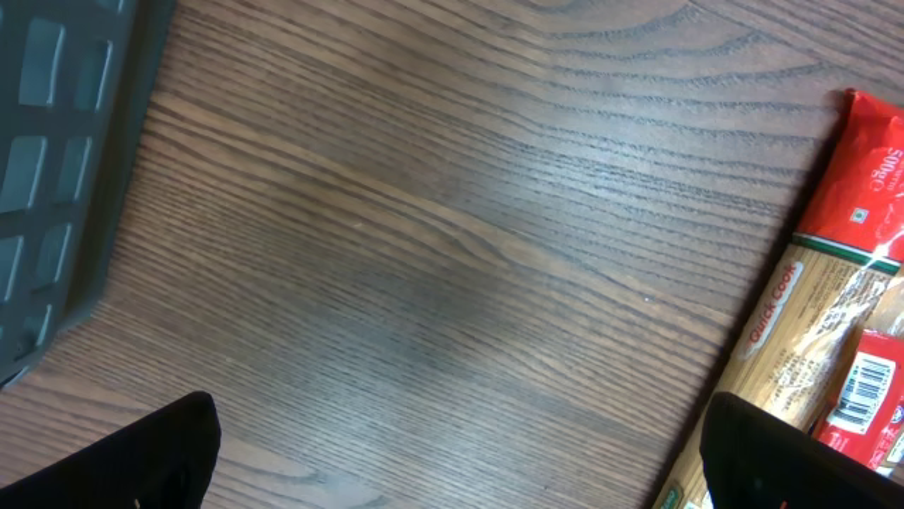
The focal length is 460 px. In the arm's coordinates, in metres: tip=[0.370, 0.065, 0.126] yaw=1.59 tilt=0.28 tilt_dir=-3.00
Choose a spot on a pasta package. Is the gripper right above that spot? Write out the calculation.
Pasta package: at (839, 263)
Going straight down, the gripper lands at: (461, 276)
Offset right in the picture ≈ 0.161 m
Offset up in the picture ≈ 0.015 m
Picture right, in the arm's axes = (cos(yaw), sin(yaw)) = (cos(1.59), sin(1.59)) = (-0.019, 1.000)
Picture up, in the arm's axes = (-sin(yaw), cos(yaw)) = (-1.000, -0.019)
Move = offset right × picture right + offset up × picture up = 0.161 × (-0.019, 1.000) + 0.015 × (-1.000, -0.019) = (-0.018, 0.161) m
Goal = tip + move = (0.370, 0.065) + (-0.018, 0.161) = (0.352, 0.226) m
Length of the move = √((-0.018)² + 0.161²) = 0.162 m
Lined up (within 0.02 m)? 0.162 ≥ 0.02, so no
